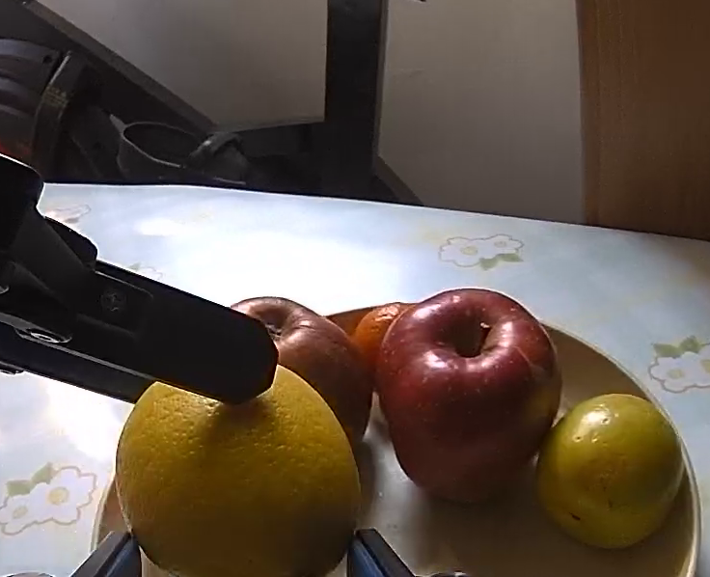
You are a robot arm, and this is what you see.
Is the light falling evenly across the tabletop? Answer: No, part is brightly lit
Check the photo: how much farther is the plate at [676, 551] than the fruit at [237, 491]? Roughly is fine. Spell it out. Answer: six centimetres
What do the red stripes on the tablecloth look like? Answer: The tablecloth has no red stripes; it is pale with white and yellow flowers and green leaves.
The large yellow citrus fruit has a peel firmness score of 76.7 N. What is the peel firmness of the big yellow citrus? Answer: 76.7 N
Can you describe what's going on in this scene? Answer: Several fruits, including a large yellow citrus, red apples and a smaller yellow-green fruit, sit on a plate on a table with a floral cloth. A black mechanical arm reaches in from the left and touches or hovers over the yellow fruit. Behind the table are dark objects, a pale wall and a brown wooden panel.
